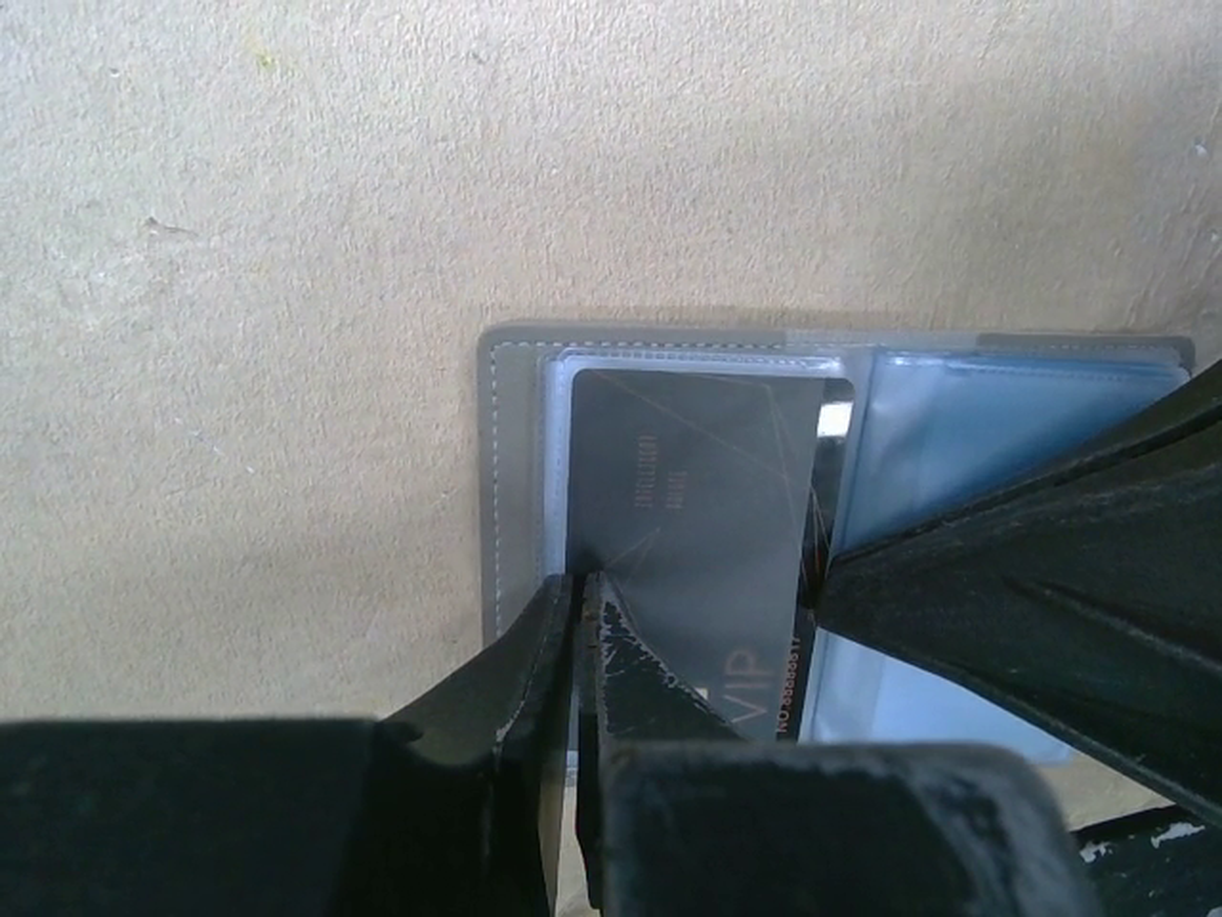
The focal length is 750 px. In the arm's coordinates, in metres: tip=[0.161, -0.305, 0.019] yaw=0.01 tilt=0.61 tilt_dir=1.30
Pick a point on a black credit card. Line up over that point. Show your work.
Black credit card: pixel (694, 505)
Spot straight below the gripper: (572, 570)
Offset right in the picture ~ 0.023 m
Offset up in the picture ~ 0.016 m
Picture right, in the arm's axes = (cos(yaw), sin(yaw)) = (cos(0.01), sin(0.01)) = (1.000, 0.010)
Picture up, in the arm's axes = (-sin(yaw), cos(yaw)) = (-0.010, 1.000)
Move = offset right * picture right + offset up * picture up = 0.023 * (1.000, 0.010) + 0.016 * (-0.010, 1.000) = (0.023, 0.016) m
Goal = tip + move = (0.161, -0.305) + (0.023, 0.016) = (0.184, -0.289) m
Distance to move = sqrt(0.023**2 + 0.016**2) = 0.028 m
Lined up to begin with (within 0.02 m)? 0.028 >= 0.02, so no
